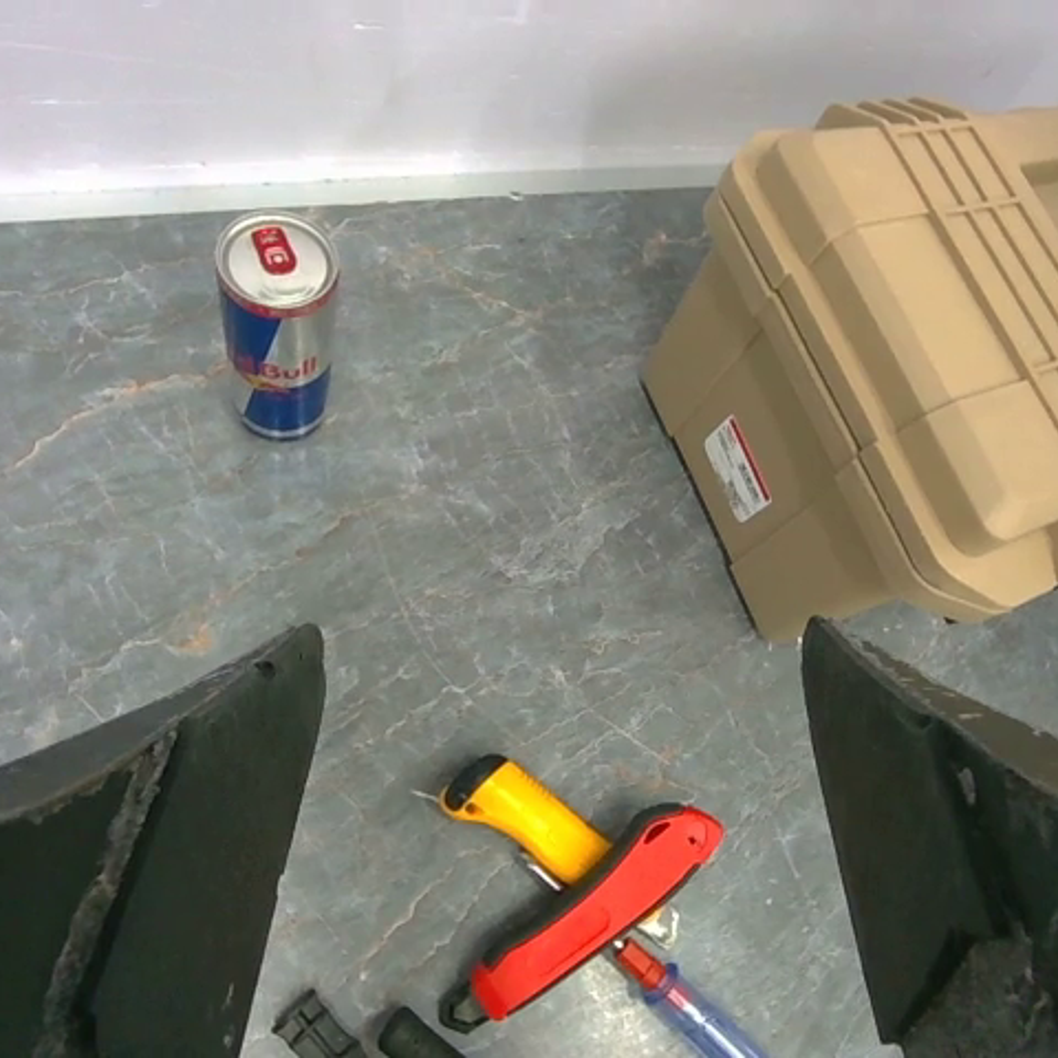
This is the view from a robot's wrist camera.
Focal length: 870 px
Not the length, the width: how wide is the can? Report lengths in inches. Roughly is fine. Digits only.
2
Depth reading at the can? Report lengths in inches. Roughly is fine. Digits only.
15
